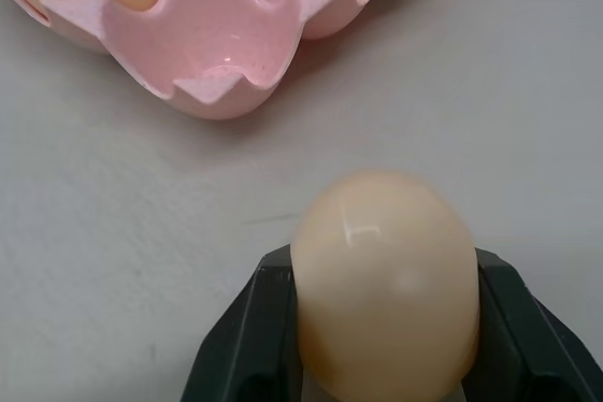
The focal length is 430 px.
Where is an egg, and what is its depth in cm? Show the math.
Position in the image: (384, 254)
Edge pixels: (298, 299), (477, 284)
Size in pixels = √((477 - 298)² + (299 - 284)²) = 180 px
Actual size ≈ 3.2 cm
Distance = focal length · actual size / size in pixels = 430 · 3.2 / 180 = 7.6 cm
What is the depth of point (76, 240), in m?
0.102
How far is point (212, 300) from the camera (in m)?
0.094
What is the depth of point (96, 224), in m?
0.104
